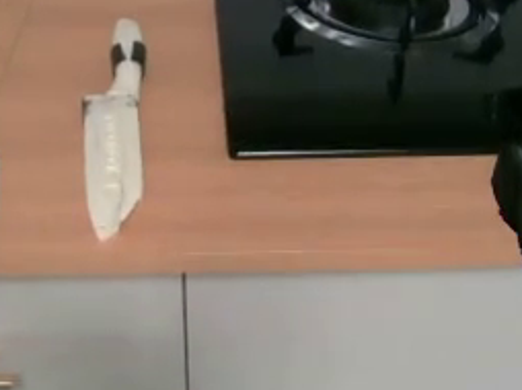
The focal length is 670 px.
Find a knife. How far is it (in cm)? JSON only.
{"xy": [114, 167], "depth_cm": 43.5}
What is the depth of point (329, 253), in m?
0.422
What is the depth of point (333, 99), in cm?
50.3
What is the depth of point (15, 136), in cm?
47.6
